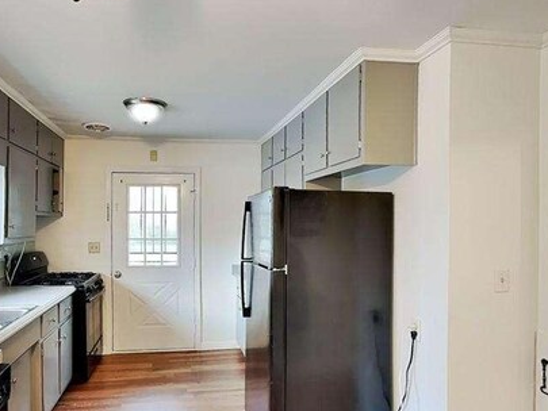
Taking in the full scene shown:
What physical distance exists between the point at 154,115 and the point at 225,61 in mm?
1114

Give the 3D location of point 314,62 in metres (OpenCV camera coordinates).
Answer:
(0.23, -0.80, 2.74)

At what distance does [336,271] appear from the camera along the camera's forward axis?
2739mm

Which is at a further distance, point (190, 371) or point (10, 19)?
point (190, 371)

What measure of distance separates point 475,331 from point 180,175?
365 centimetres

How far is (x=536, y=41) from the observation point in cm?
237

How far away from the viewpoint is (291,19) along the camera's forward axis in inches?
84.8

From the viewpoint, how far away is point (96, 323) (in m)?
4.61

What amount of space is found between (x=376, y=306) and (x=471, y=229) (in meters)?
0.78

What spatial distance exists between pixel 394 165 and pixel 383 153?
0.45 feet

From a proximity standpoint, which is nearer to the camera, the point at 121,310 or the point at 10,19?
the point at 10,19

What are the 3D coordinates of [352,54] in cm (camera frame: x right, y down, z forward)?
(42, -81, 261)

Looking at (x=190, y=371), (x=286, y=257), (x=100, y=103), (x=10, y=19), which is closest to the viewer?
(x=10, y=19)

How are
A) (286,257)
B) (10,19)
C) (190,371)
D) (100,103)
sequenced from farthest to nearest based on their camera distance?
1. (190,371)
2. (100,103)
3. (286,257)
4. (10,19)

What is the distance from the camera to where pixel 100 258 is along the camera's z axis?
4.95 meters

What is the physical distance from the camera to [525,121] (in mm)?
2377

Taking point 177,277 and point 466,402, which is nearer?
point 466,402

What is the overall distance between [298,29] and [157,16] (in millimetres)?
643

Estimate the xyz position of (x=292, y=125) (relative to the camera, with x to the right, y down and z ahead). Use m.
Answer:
(0.15, -0.66, 3.95)

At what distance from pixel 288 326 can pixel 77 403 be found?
2.02 meters

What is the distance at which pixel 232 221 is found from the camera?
5.26 meters

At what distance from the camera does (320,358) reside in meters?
2.69

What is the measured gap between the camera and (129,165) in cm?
505
